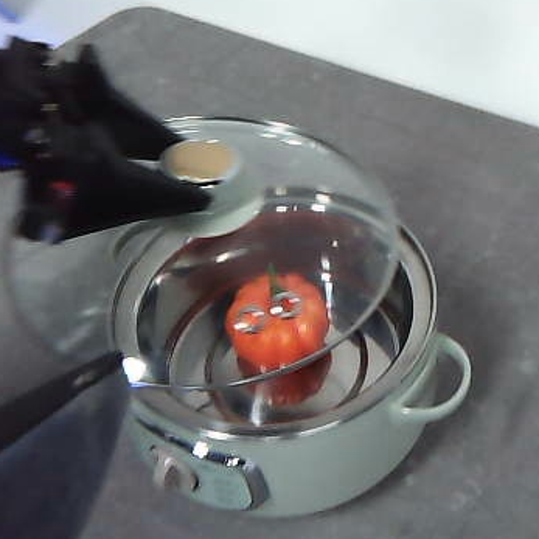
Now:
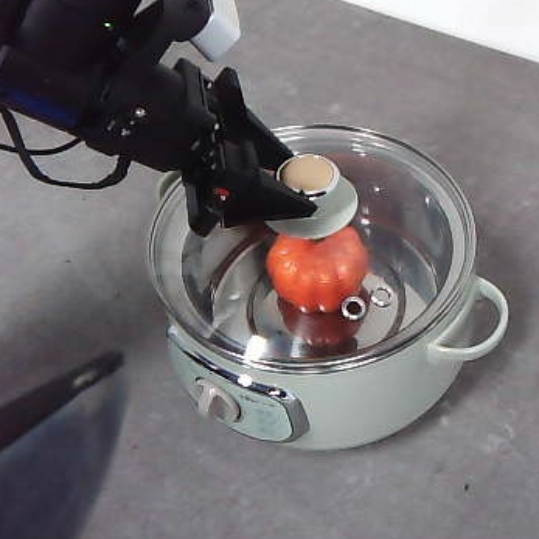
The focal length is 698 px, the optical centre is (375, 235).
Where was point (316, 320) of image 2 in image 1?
[276, 384]
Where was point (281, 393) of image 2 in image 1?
[240, 461]
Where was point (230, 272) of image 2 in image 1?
[186, 334]
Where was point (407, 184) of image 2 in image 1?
[368, 239]
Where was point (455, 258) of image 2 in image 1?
[416, 308]
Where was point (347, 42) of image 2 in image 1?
[307, 94]
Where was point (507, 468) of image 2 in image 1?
[473, 528]
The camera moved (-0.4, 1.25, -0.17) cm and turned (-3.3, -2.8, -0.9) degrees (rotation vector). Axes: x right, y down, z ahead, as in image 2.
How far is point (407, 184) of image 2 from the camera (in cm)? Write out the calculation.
Match in image 1: (368, 239)
Lens distortion: small
Without the rotation = (368, 239) rotated by (3.3, 2.8, 0.9) degrees = (402, 199)
Disparity in y = 199 - 184 = 15 px
Pixels from centre = 199 - 235 = -36 px
Depth = (focal length * move down - pixels from centre * move ahead) / disparity = (698 * 1.25 - (-36) * (-0.17)) / 15 = (872.5 - 6.12) / 15 = 866.38 / 15 = 57.8 cm
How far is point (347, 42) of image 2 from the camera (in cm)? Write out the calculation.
Match in image 1: (307, 94)
Lens distortion: small
Without the rotation = (307, 94) rotated by (3.3, 2.8, 0.9) degrees = (343, 51)
Disparity in y = 51 - 42 = 9 px, too small to triangulate
Estimated depth ≈ 91.5 cm
